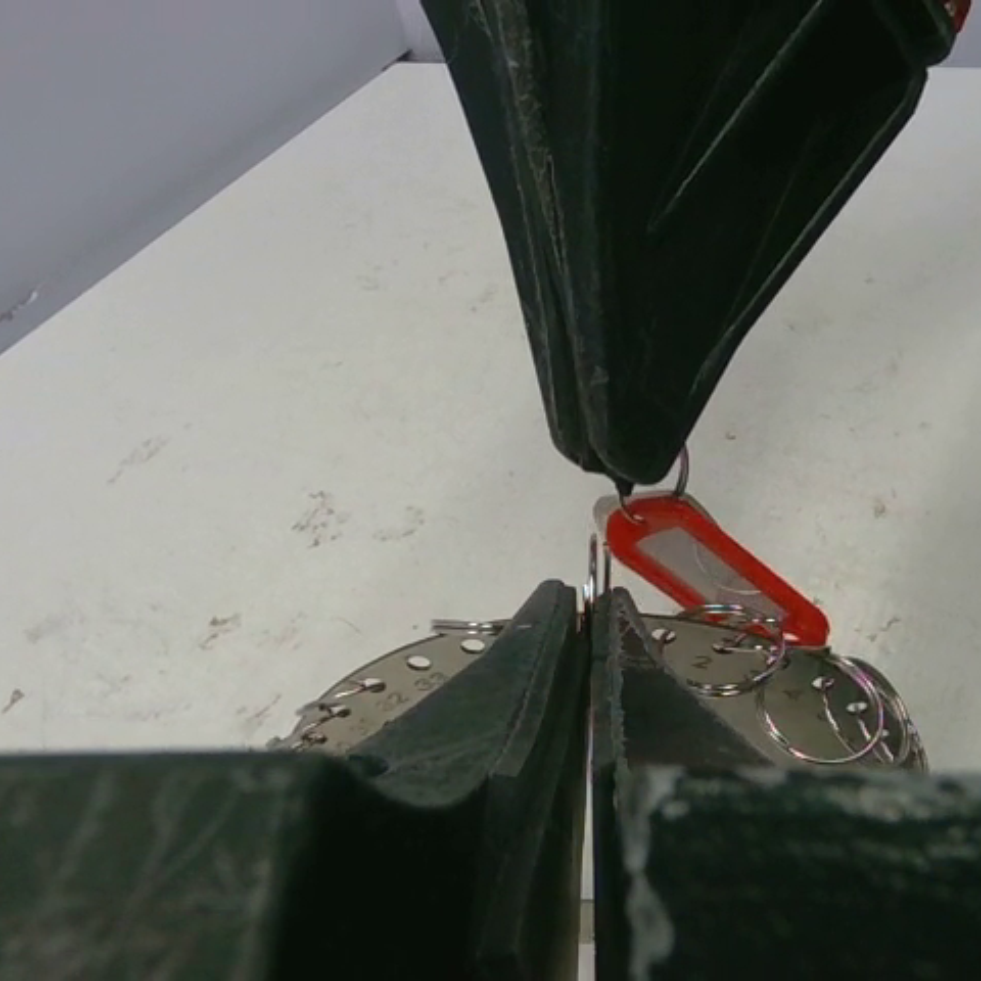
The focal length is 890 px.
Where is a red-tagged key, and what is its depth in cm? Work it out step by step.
Pixel: (669, 540)
Edges: (689, 606), (735, 541)
Span in pixels = sqrt((735 - 689)^2 + (606 - 541)^2) = 80 px
Actual span ≈ 1.4 cm
Depth = focal length * actual span / span in pixels = 890 * 1.4 / 80 = 15.6 cm
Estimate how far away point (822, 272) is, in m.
0.494
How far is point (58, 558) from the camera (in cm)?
45.2
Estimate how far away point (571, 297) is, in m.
0.127
